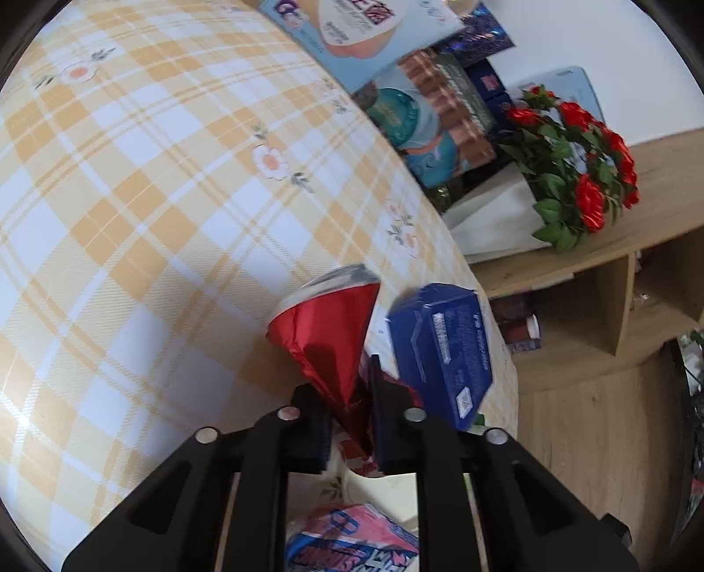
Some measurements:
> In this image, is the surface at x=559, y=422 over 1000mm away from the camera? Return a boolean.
false
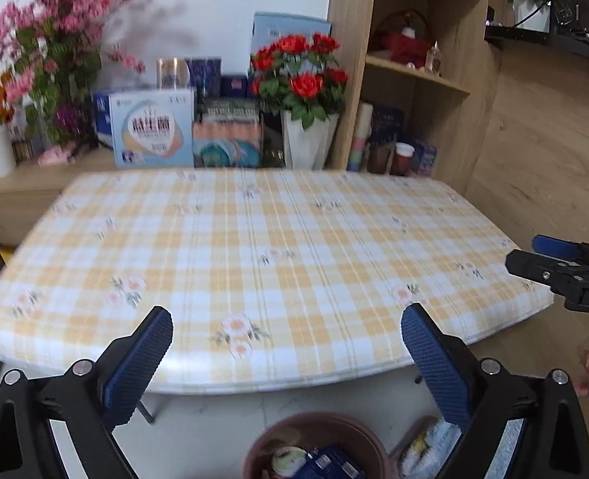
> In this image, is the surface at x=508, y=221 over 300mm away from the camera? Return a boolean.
true
